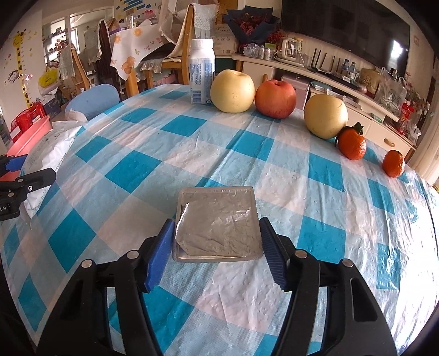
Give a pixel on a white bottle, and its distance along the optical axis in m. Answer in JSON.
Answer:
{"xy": [202, 71], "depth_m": 0.258}

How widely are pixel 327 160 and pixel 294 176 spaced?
76 mm

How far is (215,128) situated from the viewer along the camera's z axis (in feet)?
0.812

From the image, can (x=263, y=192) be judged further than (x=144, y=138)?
No

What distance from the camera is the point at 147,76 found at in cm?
121.1

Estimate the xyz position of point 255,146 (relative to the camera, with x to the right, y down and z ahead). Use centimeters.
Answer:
(5.1, -4.4, 21.9)

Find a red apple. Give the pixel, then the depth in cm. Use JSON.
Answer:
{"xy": [276, 98], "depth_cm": 24.6}

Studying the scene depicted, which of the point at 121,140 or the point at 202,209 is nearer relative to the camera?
the point at 202,209

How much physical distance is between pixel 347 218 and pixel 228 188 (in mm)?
140

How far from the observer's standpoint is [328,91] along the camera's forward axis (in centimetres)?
93.7

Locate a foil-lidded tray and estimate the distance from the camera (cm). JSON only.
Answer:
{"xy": [217, 221], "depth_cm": 11.6}

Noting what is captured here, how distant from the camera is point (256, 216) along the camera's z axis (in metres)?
0.120

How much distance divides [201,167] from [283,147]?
12.0 cm

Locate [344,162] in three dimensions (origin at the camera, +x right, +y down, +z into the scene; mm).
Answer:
(197, -25, 205)

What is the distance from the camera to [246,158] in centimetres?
20.2

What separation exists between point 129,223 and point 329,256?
0.186 metres

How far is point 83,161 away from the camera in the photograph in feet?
0.637

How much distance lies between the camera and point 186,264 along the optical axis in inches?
4.61

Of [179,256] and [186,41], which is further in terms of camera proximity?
[186,41]

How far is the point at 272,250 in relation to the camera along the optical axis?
85 millimetres
